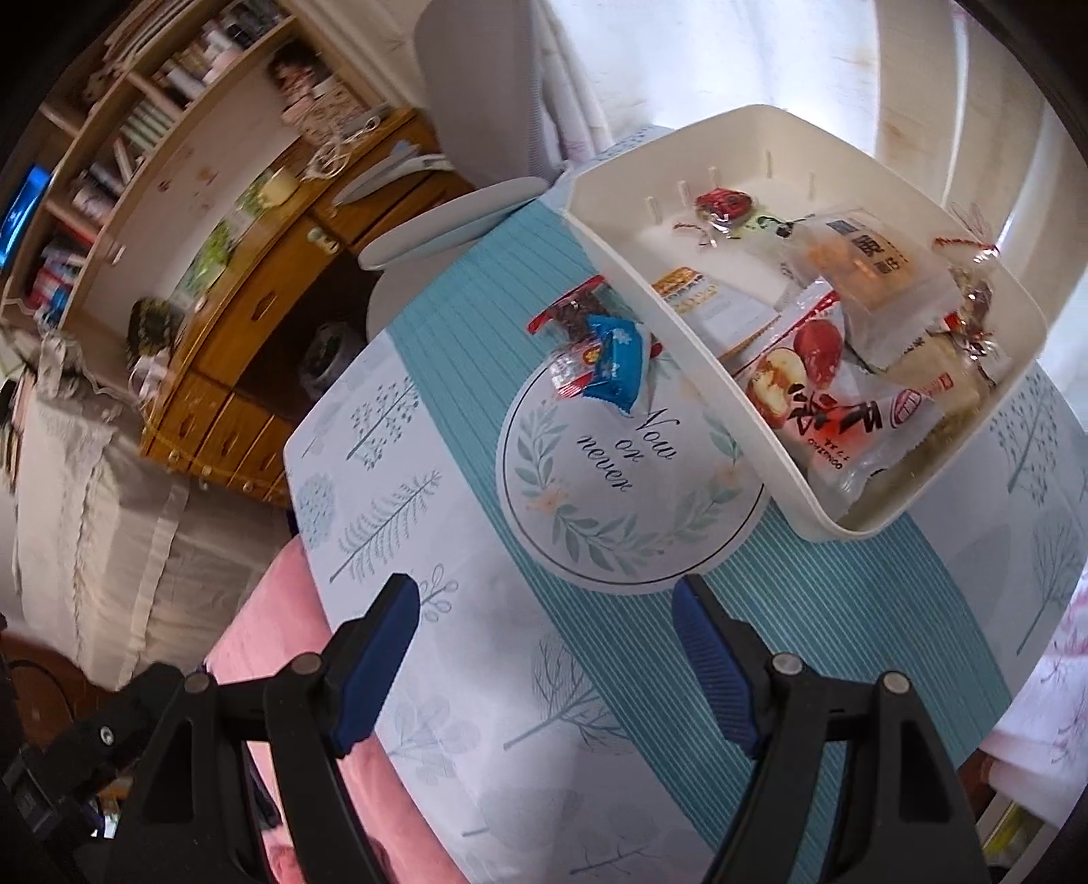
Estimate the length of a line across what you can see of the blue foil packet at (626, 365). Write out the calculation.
Real size ≈ 3.7 cm
Edges: (595, 363), (648, 367)
Size in pixels = sqrt((648 - 595)^2 + (367 - 363)^2) = 53 px
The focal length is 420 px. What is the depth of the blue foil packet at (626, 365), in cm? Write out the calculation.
Depth = focal length * real size / size in pixels = 420 * 3.7 / 53 = 29.3 cm
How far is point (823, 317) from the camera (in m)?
0.170
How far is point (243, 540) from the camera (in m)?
1.136
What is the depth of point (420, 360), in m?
0.401
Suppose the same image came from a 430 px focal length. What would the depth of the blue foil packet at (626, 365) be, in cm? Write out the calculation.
Depth = focal length * real size / size in pixels = 430 * 3.7 / 53 = 30.0 cm
